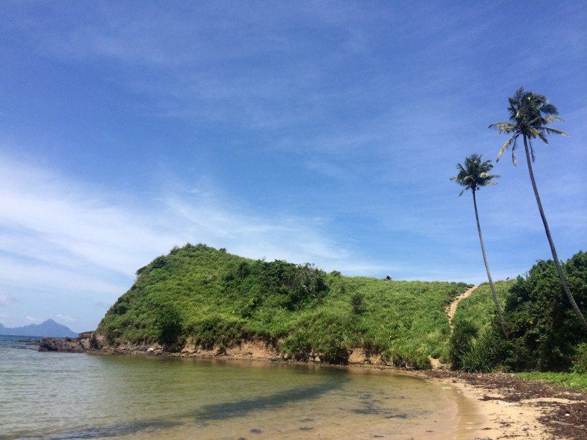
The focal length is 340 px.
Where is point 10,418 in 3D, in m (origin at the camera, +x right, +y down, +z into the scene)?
(-9.71, 6.83, 11.69)

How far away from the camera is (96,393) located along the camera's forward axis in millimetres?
16969

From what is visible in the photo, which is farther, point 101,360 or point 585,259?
point 101,360

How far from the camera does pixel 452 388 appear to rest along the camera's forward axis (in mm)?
19297

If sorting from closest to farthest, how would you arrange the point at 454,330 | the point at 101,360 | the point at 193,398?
the point at 193,398 < the point at 454,330 < the point at 101,360

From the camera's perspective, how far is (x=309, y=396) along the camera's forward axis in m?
17.3

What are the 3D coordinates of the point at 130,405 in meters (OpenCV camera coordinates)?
(-6.96, 7.89, 14.50)

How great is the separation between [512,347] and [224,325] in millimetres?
30906

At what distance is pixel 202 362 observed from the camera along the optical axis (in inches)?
1359

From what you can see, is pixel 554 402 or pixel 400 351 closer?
pixel 554 402

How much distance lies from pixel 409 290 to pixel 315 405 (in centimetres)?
3524

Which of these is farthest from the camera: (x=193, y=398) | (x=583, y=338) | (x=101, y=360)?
(x=101, y=360)

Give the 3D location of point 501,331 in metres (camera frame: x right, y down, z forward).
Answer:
(15.71, 8.44, 25.73)

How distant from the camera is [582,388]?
14914 millimetres

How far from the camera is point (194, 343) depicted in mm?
42625

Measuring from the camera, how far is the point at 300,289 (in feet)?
158

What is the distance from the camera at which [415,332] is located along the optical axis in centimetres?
3416

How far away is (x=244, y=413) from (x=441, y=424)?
7186mm

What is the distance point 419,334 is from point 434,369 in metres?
5.53

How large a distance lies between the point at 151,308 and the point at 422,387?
4029 centimetres

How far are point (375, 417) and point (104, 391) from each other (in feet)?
45.0

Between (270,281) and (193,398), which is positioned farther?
(270,281)

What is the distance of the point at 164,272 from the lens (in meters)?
58.4
